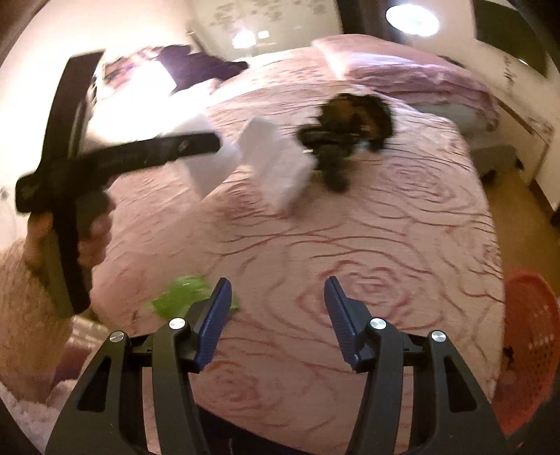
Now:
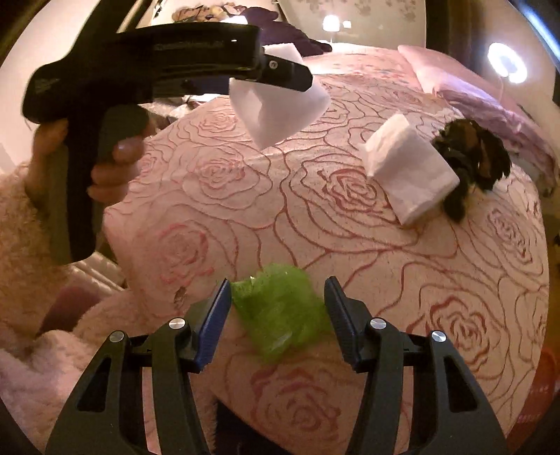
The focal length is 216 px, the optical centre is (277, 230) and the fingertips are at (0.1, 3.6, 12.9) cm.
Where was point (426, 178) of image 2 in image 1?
[288, 168]
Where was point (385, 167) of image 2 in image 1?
[258, 171]
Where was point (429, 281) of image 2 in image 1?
[315, 254]
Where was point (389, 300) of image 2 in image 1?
[276, 280]
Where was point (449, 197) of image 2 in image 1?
[324, 175]
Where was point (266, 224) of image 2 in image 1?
[178, 250]
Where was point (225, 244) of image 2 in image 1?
[155, 273]
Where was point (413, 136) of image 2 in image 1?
[268, 137]
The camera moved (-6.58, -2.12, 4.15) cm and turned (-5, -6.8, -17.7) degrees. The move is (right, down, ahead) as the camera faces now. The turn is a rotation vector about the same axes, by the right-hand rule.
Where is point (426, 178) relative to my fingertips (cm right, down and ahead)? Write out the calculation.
In image 1: (288, 168)
Lens distortion: too large to triangulate
Depth ≈ 13.5 cm
Right of the camera ≈ 11.5 cm
Down from the camera ≈ -4.1 cm
Offset = (right, down, depth) - fingertips = (11.5, -4.1, 13.5) - (0.1, 3.6, 12.9) = (11.4, -7.7, 0.6) cm
Would closing now pinch that exact spot? no
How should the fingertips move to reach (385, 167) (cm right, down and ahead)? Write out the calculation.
In image 1: (258, 171)
Lens distortion: too large to triangulate
Depth ≈ 15.8 cm
Right of the camera ≈ 9.0 cm
Down from the camera ≈ -5.2 cm
Offset = (right, down, depth) - fingertips = (9.0, -5.2, 15.8) - (0.1, 3.6, 12.9) = (8.9, -8.8, 2.9) cm
Would closing now pinch that exact spot? no
